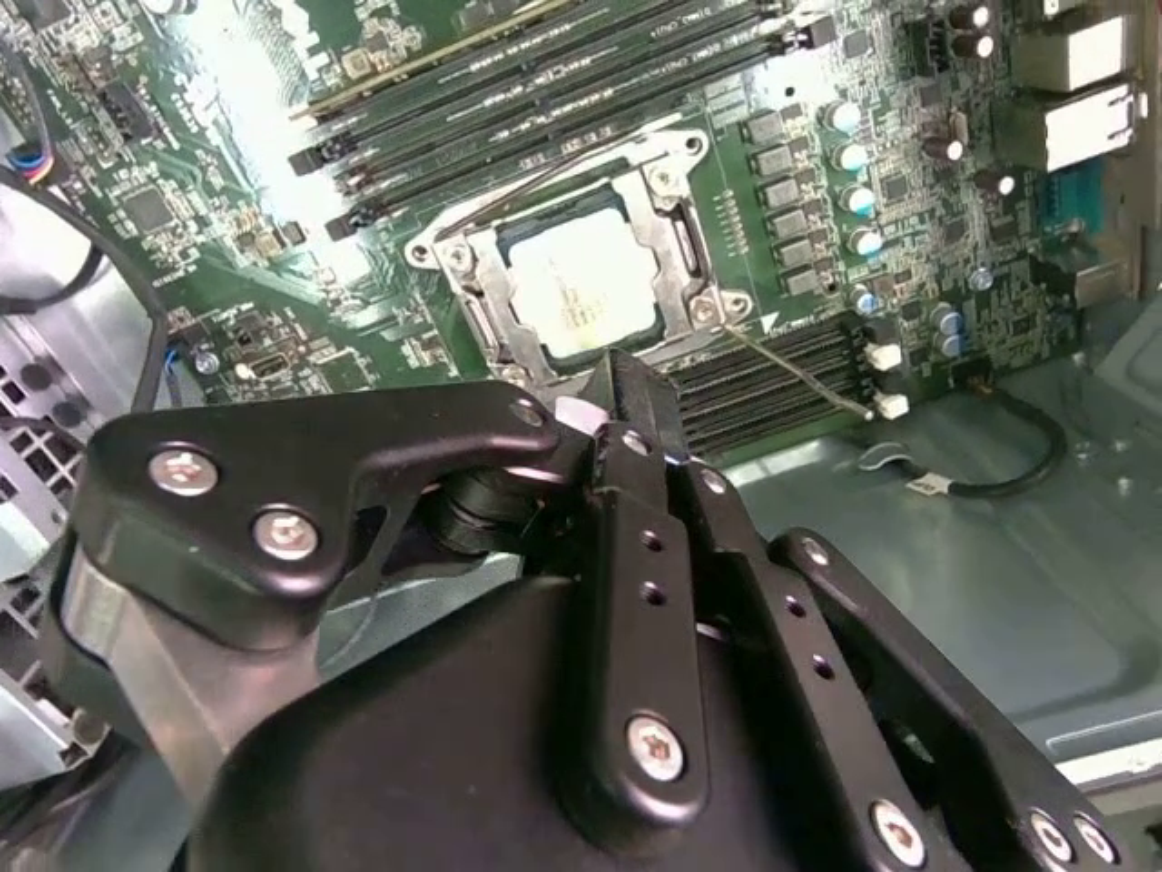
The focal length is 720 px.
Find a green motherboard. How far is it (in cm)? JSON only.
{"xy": [365, 195], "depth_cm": 22.9}
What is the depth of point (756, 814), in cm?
6.9
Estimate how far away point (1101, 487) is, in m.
0.21
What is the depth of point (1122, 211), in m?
0.22
